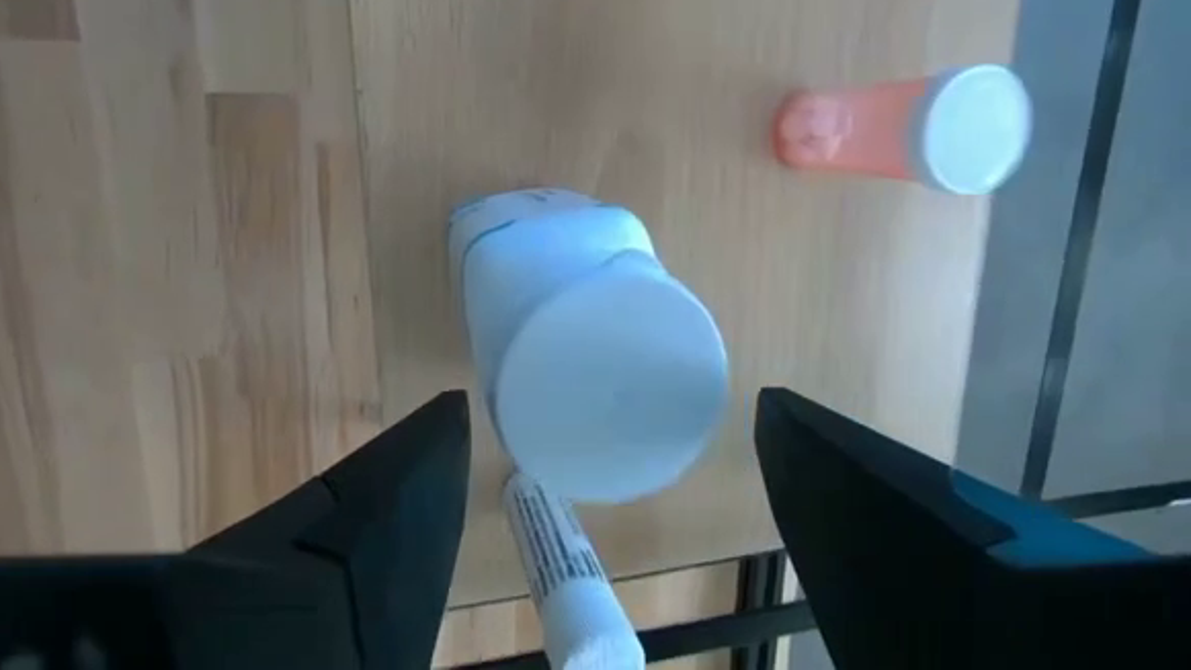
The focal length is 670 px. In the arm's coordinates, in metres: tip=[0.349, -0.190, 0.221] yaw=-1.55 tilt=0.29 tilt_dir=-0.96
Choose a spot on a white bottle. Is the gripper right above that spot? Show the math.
White bottle: at (589, 375)
Spot straight below the gripper: (625, 416)
Error right in the image ≈ -0.008 m
Error up in the image ≈ 0.009 m
Image right, in the arm's axes = (cos(yaw), sin(yaw)) = (cos(-1.55), sin(-1.55)) = (0.021, -1.000)
Image up, in the arm's axes = (-sin(yaw), cos(yaw)) = (1.000, 0.021)
Move = error right × image right + error up × image up = -0.008 × (0.021, -1.000) + 0.009 × (1.000, 0.021) = (0.009, 0.008) m
Goal = tip + move = (0.349, -0.190) + (0.009, 0.008) = (0.358, -0.182) m
Length of the move = √(0.009² + 0.008²) = 0.012 m
Lined up (within 0.02 m)? 0.012 < 0.02, so yes
